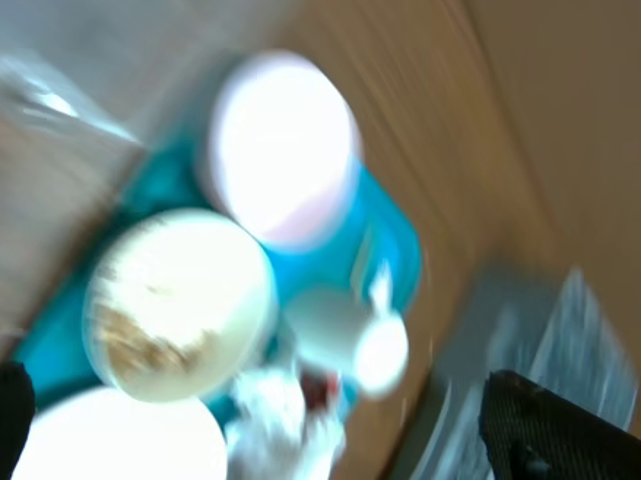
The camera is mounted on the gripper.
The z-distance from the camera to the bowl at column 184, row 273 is 31 centimeters.
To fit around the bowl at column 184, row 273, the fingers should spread 12 centimeters.
